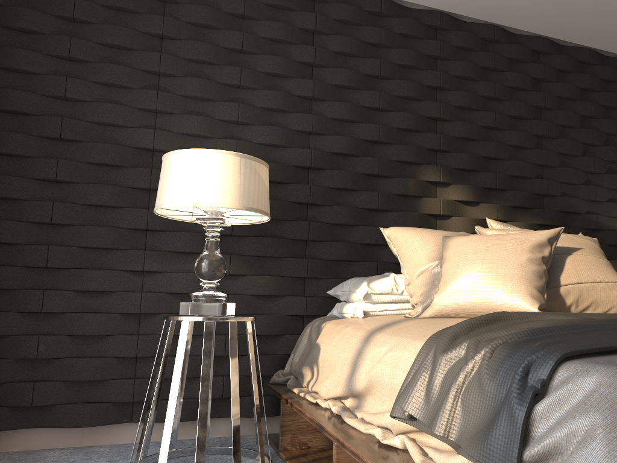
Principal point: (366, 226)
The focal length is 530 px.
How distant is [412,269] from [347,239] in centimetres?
63

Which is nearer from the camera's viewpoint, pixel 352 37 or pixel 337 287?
pixel 337 287

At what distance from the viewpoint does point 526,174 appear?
3.41 meters

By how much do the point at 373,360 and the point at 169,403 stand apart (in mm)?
756

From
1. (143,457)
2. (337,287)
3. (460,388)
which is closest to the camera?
(460,388)

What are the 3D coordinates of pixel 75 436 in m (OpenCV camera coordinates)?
(-1.32, 0.95, 2.40)

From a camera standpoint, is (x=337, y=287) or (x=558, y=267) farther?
(x=337, y=287)

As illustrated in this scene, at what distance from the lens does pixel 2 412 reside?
2250mm

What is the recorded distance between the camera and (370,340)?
6.31ft

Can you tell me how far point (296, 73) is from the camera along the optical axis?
116 inches

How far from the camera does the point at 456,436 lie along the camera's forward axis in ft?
3.95

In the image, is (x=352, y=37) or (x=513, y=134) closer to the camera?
(x=352, y=37)

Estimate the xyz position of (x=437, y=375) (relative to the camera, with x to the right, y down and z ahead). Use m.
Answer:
(0.18, 0.37, 1.33)

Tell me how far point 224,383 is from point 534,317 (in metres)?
1.65

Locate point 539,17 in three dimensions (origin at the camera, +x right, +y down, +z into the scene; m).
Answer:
(1.11, -1.33, 3.39)

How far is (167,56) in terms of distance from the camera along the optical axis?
2.68 metres

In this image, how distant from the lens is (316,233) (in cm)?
285

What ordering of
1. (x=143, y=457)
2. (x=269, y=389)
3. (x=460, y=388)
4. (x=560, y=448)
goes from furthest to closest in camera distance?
(x=269, y=389) > (x=143, y=457) > (x=460, y=388) > (x=560, y=448)

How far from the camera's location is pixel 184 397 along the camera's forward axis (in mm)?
2534

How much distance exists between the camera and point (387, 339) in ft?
5.97

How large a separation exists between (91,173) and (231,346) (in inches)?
46.3

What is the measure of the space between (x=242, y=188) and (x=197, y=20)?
4.03ft

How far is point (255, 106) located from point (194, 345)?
1271 mm
